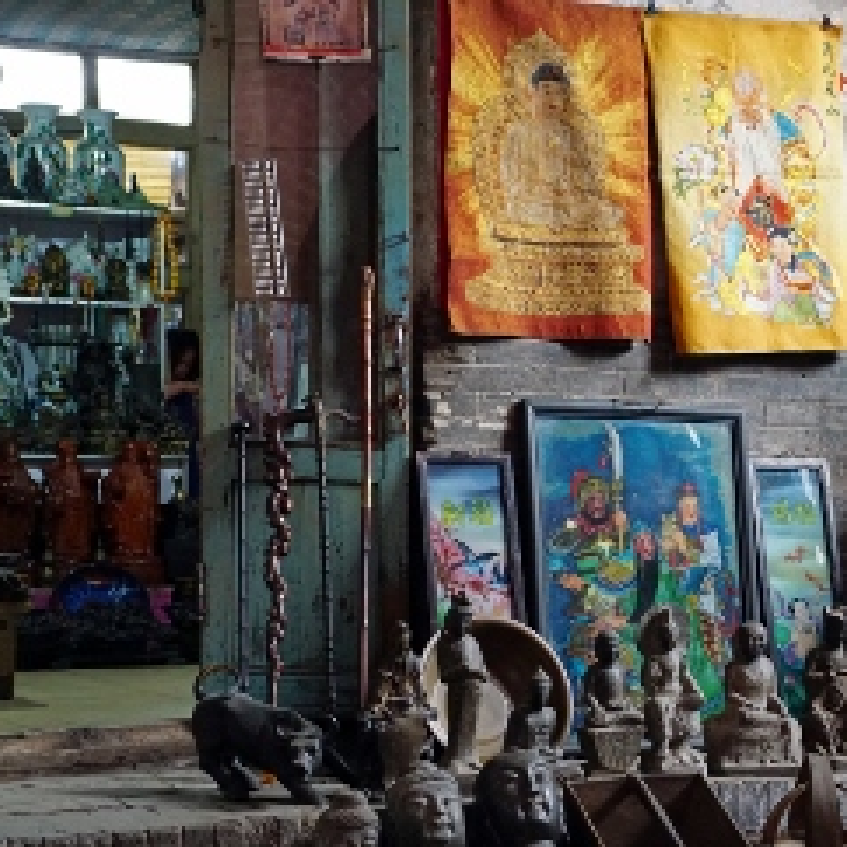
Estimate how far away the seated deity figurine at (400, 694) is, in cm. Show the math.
Edges: (397, 622), (418, 760)
Real size ≈ 33.7 cm
Apparent size = √((418 − 397)² + (760 − 622)²) = 140 px
Focal length ≈ 2020 px
Depth = focal length × real size / apparent size = 2020 × 33.7 / 140 = 486.2 cm
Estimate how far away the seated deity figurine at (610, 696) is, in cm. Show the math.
Edges: (611, 630), (611, 773)
Real size ≈ 35.3 cm
Apparent size = 773 − 630 = 143 px
Depth = focal length × real size / apparent size = 2020 × 35.3 / 143 = 498.6 cm
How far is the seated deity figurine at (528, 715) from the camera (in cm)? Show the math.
Edges: (539, 668), (529, 749)
Real size ≈ 19.7 cm
Apparent size = √((539 − 529)² + (749 − 668)²) = 82 px
Depth = focal length × real size / apparent size = 2020 × 19.7 / 82 = 485.3 cm
